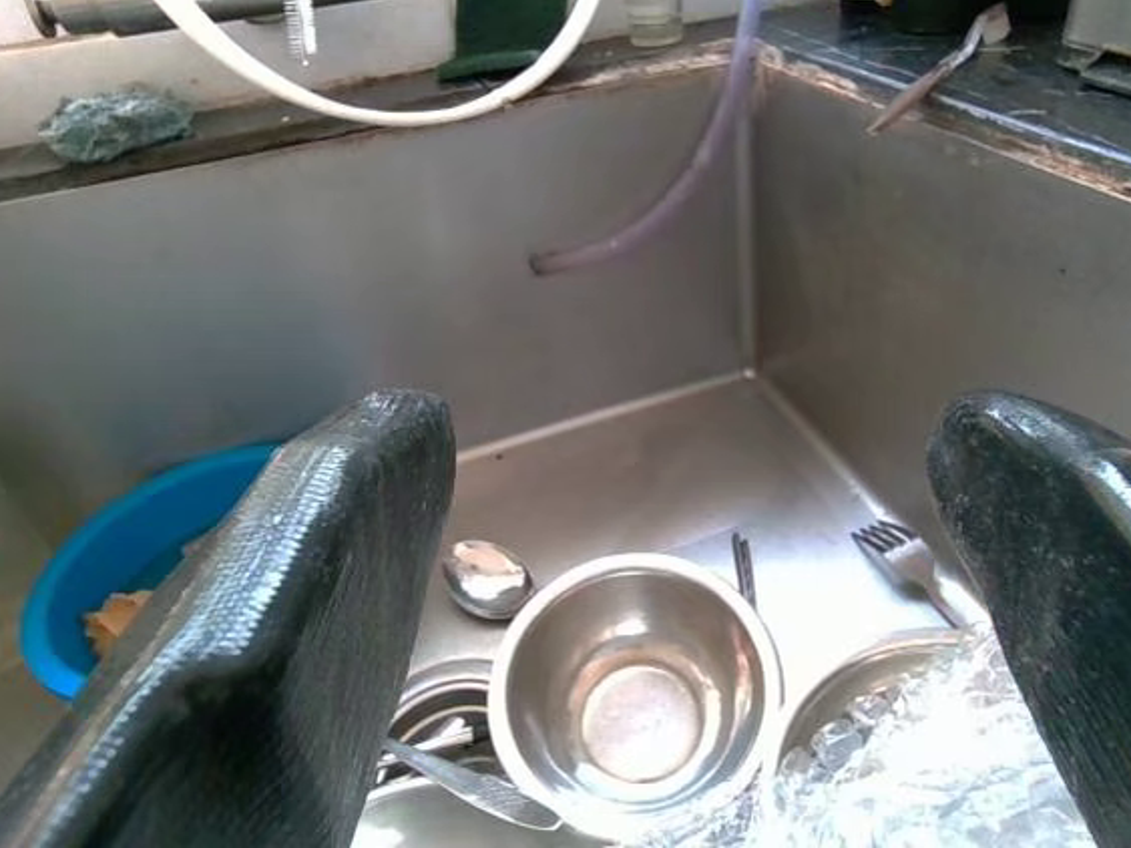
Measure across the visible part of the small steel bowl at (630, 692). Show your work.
Physical size ≈ 12.6 cm
Opposite edges: (498, 751), (766, 632)
Apparent size = √((766 − 498)² + (751 − 632)²) = 293 px
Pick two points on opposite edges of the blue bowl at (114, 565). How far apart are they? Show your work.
Physical size ≈ 13.4 cm
Opposite edges: (29, 668), (204, 458)
Apparent size = √((204 − 29)² + (668 − 458)²) = 273 px
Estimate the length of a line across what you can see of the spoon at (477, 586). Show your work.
Physical size ≈ 3.9 cm
Opposite edges: (459, 605), (511, 553)
Apparent size = √((511 − 459)² + (605 − 553)²) = 74 px
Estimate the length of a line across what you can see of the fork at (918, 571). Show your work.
Physical size ≈ 7.0 cm
Opposite edges: (872, 525), (970, 623)
Apparent size = √((970 − 872)² + (623 − 525)²) = 139 px
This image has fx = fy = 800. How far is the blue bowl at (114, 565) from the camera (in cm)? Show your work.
Depth = focal length × physical size ÷ apparent size = 800 × 13.4 ÷ 273 = 39.3 cm
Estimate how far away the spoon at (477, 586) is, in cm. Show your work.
Depth = focal length × physical size ÷ apparent size = 800 × 3.9 ÷ 74 = 42.2 cm
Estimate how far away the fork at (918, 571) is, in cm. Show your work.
Depth = focal length × physical size ÷ apparent size = 800 × 7.0 ÷ 139 = 40.3 cm
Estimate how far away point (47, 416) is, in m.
0.437
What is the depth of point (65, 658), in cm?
36.3
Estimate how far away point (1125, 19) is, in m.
0.310
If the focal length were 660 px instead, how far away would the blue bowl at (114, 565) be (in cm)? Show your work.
Depth = focal length × physical size ÷ apparent size = 660 × 13.4 ÷ 273 = 32.4 cm
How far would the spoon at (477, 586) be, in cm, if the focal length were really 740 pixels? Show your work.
Depth = focal length × physical size ÷ apparent size = 740 × 3.9 ÷ 74 = 39.0 cm
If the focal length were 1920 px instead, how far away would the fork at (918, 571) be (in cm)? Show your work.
Depth = focal length × physical size ÷ apparent size = 1920 × 7.0 ÷ 139 = 96.7 cm
